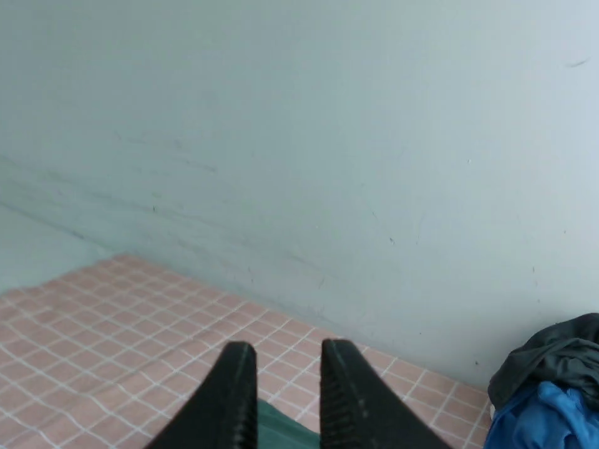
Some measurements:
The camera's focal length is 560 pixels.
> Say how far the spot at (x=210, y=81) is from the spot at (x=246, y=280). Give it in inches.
14.3
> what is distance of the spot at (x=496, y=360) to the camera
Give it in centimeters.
82.8
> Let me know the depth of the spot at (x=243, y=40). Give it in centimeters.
92.1
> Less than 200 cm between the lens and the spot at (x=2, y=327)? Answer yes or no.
yes
